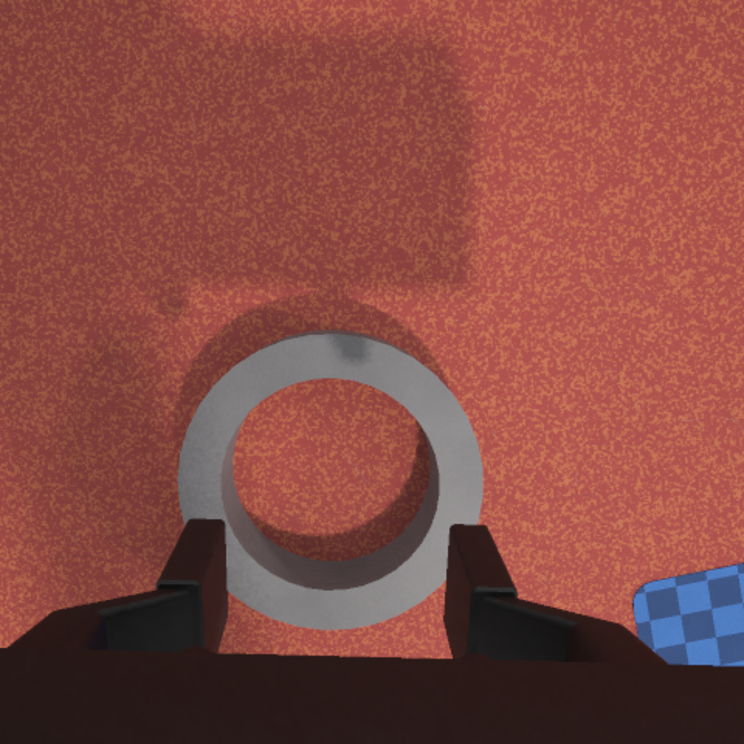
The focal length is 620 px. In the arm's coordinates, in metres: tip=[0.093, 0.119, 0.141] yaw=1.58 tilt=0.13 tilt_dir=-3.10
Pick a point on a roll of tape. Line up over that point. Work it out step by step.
Roll of tape: pixel (347, 580)
Spot straight below the gripper: (339, 442)
Offset right in the image ≈ 0.005 m
Offset up in the image ≈ -0.047 m
Image right, in the arm's axes = (cos(yaw), sin(yaw)) = (cos(1.58), sin(1.58)) = (-0.009, 1.000)
Image up, in the arm's axes = (-sin(yaw), cos(yaw)) = (-1.000, -0.009)
Move = offset right × image right + offset up × image up = 0.005 × (-0.009, 1.000) + (-0.047) × (-1.000, -0.009) = (0.047, 0.005) m
Goal = tip + move = (0.093, 0.119) + (0.047, 0.005) = (0.140, 0.124) m
Length of the move = √(0.047² + 0.005²) = 0.047 m
Lined up before moving (within 0.02 m)? 0.047 ≥ 0.02, so no
